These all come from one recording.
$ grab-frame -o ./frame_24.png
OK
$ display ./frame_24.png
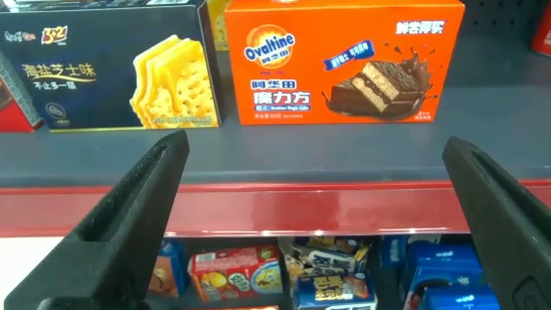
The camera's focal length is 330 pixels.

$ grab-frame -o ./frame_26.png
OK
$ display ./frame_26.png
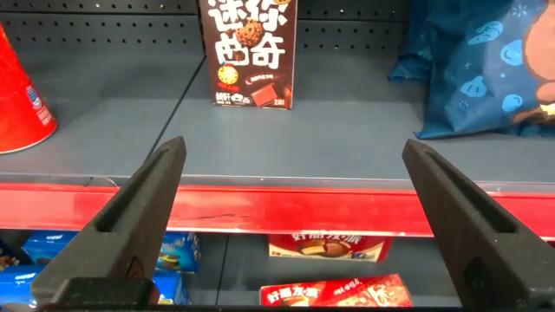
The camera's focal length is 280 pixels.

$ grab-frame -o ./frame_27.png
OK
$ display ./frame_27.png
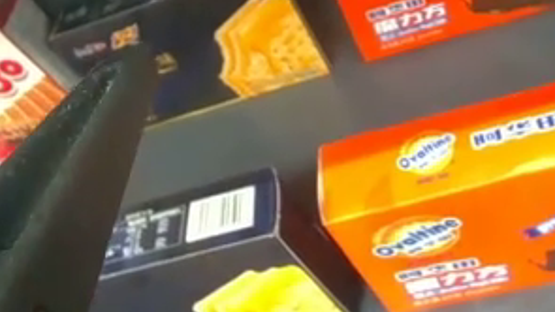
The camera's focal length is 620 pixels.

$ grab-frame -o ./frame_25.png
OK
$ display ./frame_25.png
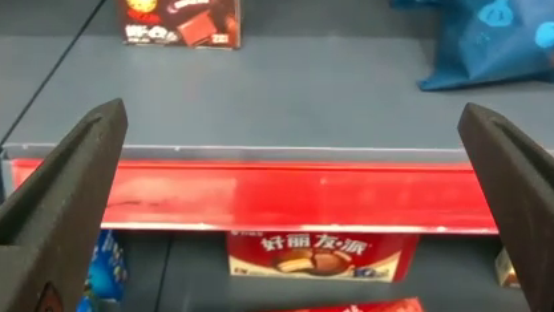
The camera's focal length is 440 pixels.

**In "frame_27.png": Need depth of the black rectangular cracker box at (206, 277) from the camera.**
The estimated depth of the black rectangular cracker box at (206, 277) from the camera is 273 mm.

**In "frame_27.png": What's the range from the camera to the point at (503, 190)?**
From where the picture was taken, the point at (503, 190) is about 230 mm away.

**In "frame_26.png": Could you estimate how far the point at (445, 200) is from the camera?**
The z-distance from the camera to the point at (445, 200) is 94 mm.

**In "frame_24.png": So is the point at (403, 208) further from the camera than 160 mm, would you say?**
Yes

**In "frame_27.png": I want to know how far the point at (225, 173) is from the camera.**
Along the camera's viewing axis, the point at (225, 173) is 428 mm out.

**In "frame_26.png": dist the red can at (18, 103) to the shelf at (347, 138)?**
The actual distance between the red can at (18, 103) and the shelf at (347, 138) is close to 310 mm.

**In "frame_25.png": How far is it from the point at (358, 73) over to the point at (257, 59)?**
distance from the point at (358, 73) to the point at (257, 59) is roughly 76 mm

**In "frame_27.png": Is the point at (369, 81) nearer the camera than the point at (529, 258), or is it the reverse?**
Of the point at (529, 258) and the point at (369, 81), the one nearer the lens is the point at (529, 258).

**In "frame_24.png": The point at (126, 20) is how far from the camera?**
The point at (126, 20) is at a depth of 250 mm.

